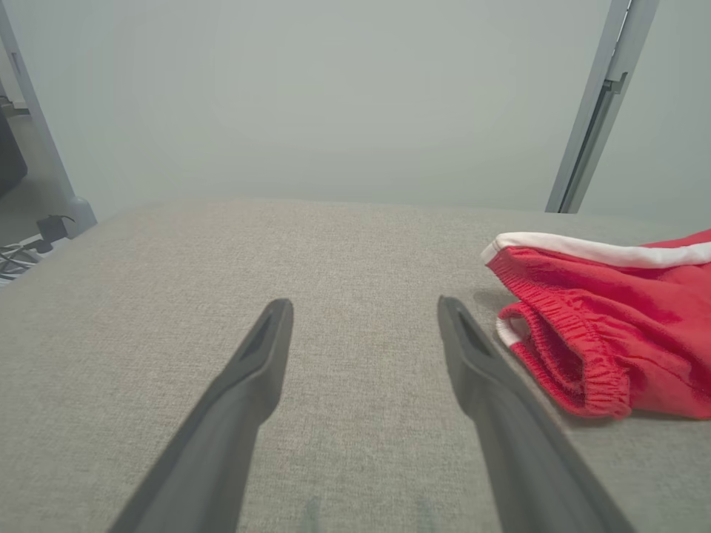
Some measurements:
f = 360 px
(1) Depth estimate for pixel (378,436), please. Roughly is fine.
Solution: 18 centimeters.
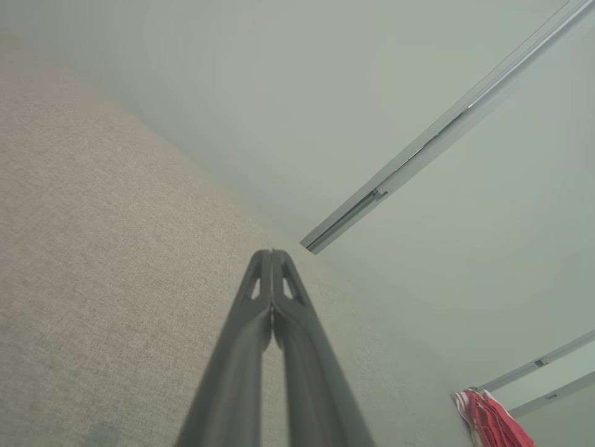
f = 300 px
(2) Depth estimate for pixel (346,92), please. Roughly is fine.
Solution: 68 centimeters.
